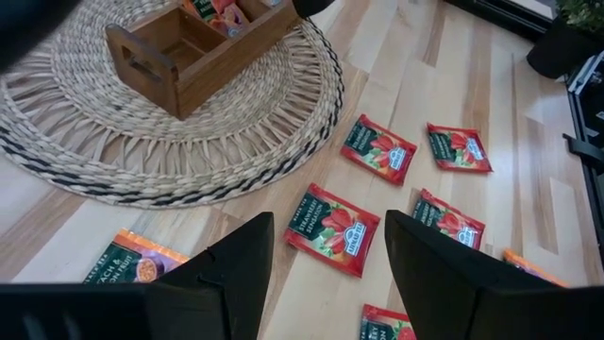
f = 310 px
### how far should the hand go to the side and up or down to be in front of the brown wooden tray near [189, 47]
Left: 5.4 inches, up: 2.8 inches.

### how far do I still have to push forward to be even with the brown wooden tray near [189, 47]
10.4 inches.

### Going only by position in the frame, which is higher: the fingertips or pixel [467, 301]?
The fingertips.

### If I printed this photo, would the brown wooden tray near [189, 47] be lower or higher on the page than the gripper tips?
Higher.

